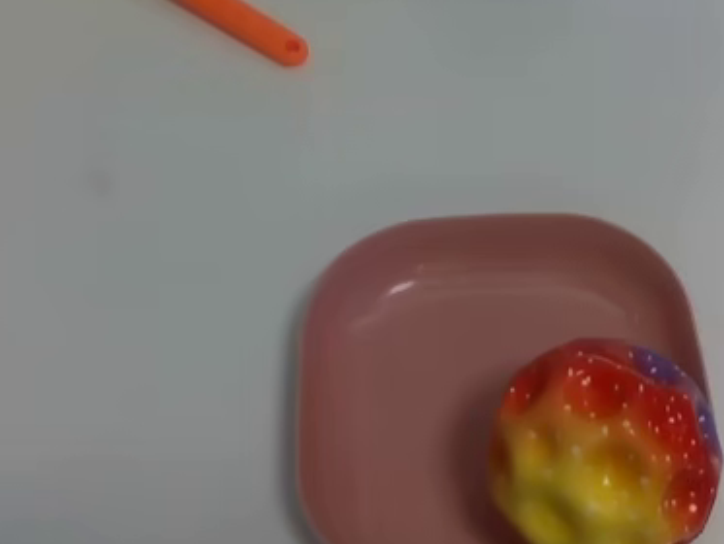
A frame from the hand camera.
jaw tip to the plate located at (427, 366) distance ... 285 mm
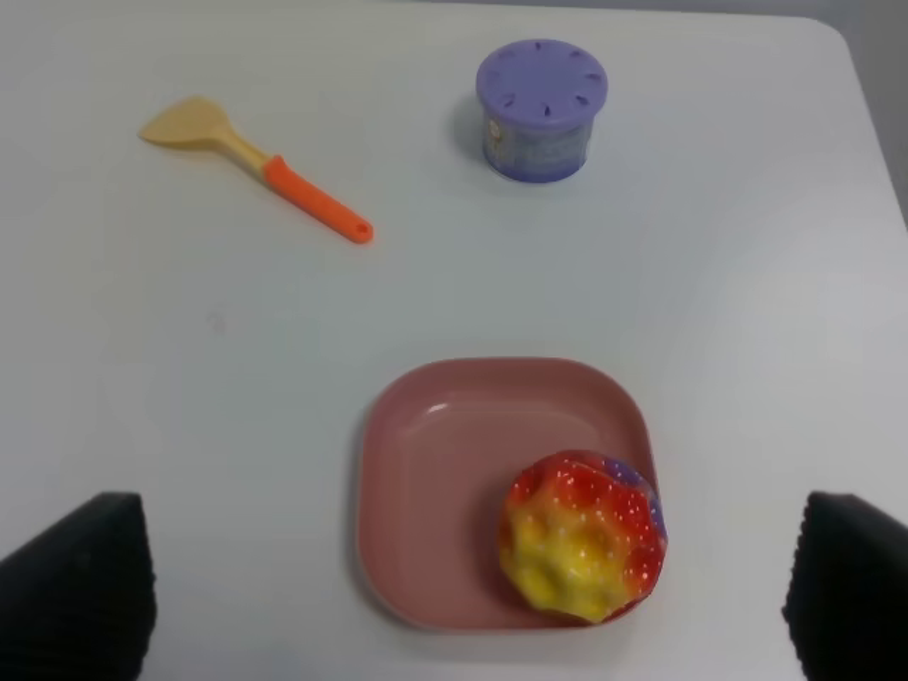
jaw tip to the ball distance ... 211 mm
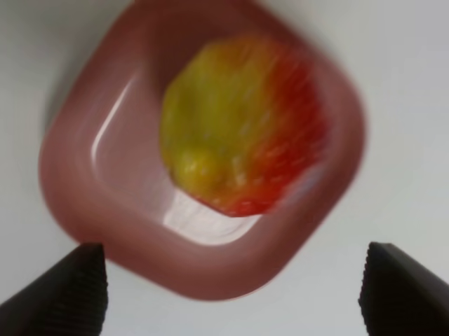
jaw tip to the bowl located at (104, 202) distance ... 107 mm
